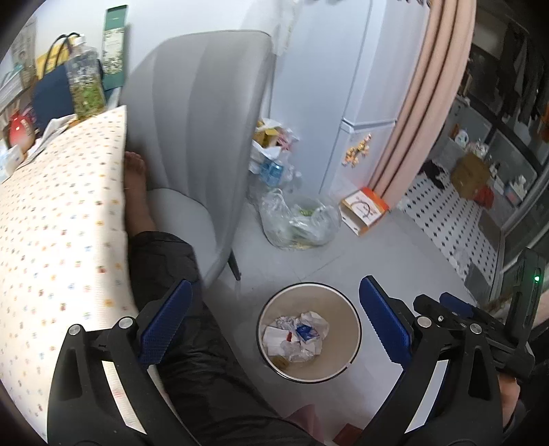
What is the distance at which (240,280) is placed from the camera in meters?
0.899

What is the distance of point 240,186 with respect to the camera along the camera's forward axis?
38.4 centimetres

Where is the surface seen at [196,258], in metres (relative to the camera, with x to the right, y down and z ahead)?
(-0.180, 0.090, 0.457)

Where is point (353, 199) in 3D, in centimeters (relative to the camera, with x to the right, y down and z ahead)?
(45.6, -11.5, 114.9)

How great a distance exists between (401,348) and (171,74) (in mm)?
624

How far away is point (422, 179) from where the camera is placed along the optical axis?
1658 millimetres

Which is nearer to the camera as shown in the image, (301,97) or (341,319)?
(341,319)

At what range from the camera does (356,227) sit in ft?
3.691

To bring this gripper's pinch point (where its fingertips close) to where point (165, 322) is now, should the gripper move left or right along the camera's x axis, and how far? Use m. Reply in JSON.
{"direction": "left", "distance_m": 0.048}

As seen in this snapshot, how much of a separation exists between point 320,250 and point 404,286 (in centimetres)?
52.6

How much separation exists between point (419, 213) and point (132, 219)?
5.565 ft

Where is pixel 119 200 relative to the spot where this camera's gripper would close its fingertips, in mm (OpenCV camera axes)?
(-194, -59, 82)

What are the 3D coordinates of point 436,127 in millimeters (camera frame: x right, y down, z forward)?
(801, -459, 740)

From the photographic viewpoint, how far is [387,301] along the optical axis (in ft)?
0.265

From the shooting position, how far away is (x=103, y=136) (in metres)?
0.264

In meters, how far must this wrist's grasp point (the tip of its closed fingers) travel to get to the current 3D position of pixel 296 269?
0.861

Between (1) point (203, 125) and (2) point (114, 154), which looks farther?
(1) point (203, 125)

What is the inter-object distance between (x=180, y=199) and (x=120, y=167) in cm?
33.5

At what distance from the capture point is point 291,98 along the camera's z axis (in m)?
0.894

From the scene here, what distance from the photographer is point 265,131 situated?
39.15 inches

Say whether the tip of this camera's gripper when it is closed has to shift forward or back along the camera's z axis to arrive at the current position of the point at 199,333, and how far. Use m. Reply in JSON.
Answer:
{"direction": "forward", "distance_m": 0.149}

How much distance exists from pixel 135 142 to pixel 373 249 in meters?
1.191

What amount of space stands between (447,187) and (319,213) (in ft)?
6.213

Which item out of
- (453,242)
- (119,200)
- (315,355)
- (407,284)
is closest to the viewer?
(119,200)

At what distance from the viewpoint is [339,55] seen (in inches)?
22.82

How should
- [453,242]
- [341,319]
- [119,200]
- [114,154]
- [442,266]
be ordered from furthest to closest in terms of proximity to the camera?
[453,242] → [442,266] → [341,319] → [114,154] → [119,200]

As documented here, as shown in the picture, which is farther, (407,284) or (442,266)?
(442,266)
